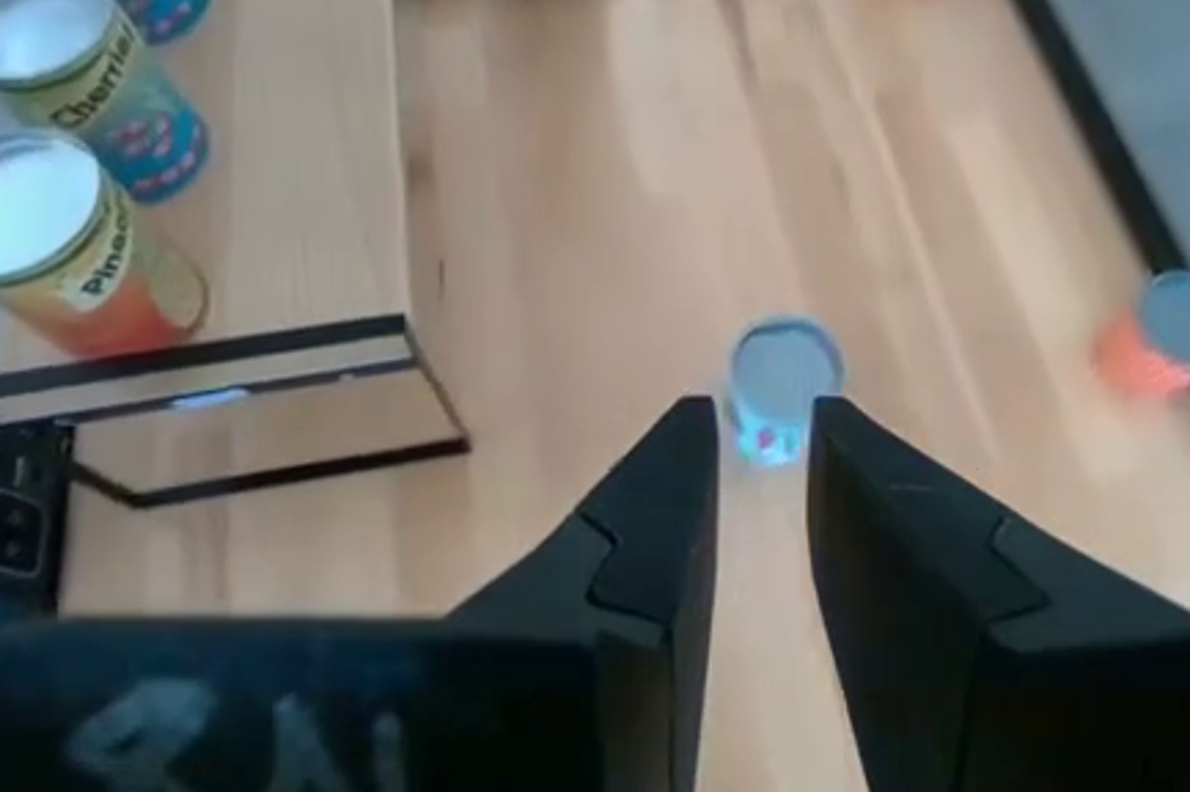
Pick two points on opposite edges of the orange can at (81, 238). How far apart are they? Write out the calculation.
Physical size ≈ 6.0 cm
Edges: (5, 308), (127, 197)
Size in the image = sqrt((127 - 5)^2 + (308 - 197)^2) = 165 px
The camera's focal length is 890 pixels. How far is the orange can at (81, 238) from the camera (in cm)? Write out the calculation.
Depth = focal length * physical size / size in the image = 890 * 6.0 / 165 = 32.4 cm
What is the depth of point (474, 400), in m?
0.565
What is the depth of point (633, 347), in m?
0.584
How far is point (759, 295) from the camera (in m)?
0.602
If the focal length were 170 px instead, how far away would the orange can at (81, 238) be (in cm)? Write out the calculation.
Depth = focal length * physical size / size in the image = 170 * 6.0 / 165 = 6.2 cm
